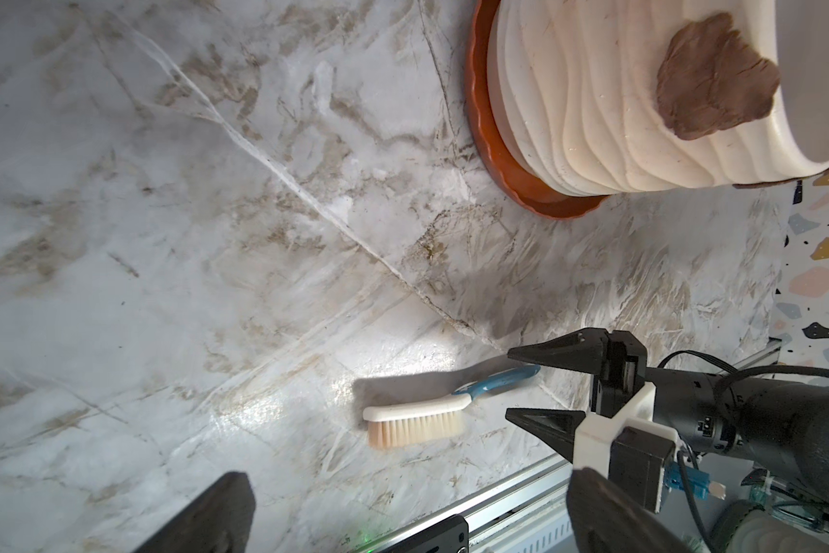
Suppose you drive the end effector forward by 7 centimeters. Would you still come up short of the white brush at (x=403, y=425)? (Y/N)
=> Y
Compute the lateral displacement of the white brush at (x=403, y=425) from the center of the fingertips. [centimeters]
=> 0.7 centimeters left
